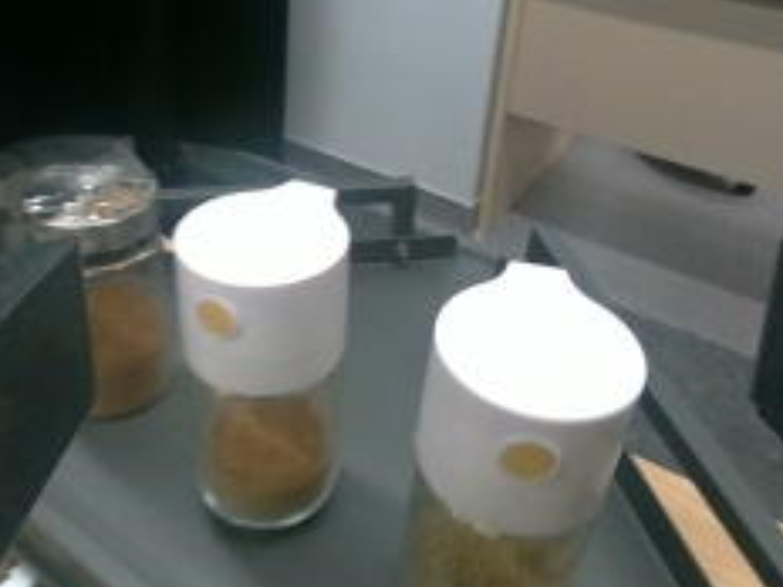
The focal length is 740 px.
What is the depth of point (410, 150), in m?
2.00
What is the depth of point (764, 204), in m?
2.08
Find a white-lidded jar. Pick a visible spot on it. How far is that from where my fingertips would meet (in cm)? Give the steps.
Where the fingertips would meet: pixel (414, 259), depth ≈ 11.2 cm
White-lidded jar: pixel (534, 386), depth ≈ 19.3 cm
Ahead = object depth - fingertip depth = 19.3 - 11.2 = 8.1 cm
Right of the fingertips ≈ 3.8 cm
Down from the fingertips ≈ 3.8 cm
Total distance = √(ahead² + right² + down²) = √(8.1² + 3.8² + 3.8²) = 9.7 cm
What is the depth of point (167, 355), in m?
0.34
